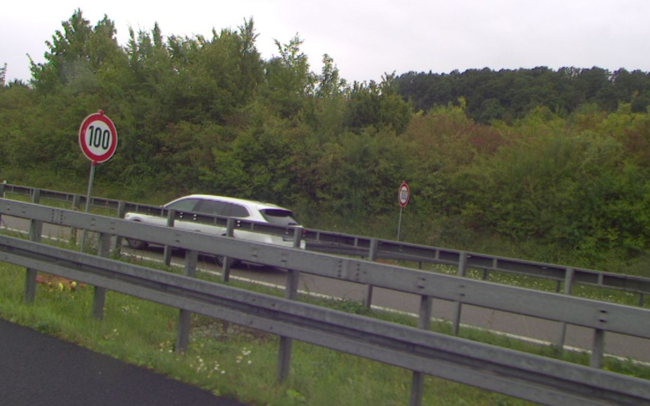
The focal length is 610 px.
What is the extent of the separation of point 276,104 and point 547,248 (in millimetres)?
16921

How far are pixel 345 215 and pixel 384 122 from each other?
6055 mm

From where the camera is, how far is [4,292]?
8.04 meters

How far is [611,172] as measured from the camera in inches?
781

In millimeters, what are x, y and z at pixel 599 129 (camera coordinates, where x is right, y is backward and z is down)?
(10354, -23278, -2662)

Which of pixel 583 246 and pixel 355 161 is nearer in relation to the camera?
pixel 583 246

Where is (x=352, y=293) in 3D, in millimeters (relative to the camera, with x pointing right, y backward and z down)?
(393, -8845, 1269)

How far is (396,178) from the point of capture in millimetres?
24393

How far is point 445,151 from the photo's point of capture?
2544cm

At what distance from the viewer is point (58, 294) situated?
8.63 metres

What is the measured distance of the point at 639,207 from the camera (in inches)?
738

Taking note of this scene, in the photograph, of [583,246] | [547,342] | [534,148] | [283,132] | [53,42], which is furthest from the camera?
[53,42]

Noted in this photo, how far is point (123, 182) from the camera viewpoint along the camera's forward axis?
1266 inches

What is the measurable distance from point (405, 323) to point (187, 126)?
24.0 metres

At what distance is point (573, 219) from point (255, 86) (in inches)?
771

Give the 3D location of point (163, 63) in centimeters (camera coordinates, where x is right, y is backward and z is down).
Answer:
(-829, -3150, -688)

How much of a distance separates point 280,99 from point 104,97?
9516 millimetres

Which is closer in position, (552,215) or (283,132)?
(552,215)

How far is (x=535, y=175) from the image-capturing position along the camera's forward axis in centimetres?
2138

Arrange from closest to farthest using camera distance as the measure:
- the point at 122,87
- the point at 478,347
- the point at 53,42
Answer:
the point at 478,347
the point at 122,87
the point at 53,42

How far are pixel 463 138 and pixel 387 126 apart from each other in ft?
15.5

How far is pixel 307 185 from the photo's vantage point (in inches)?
1083

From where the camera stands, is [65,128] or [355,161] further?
[65,128]
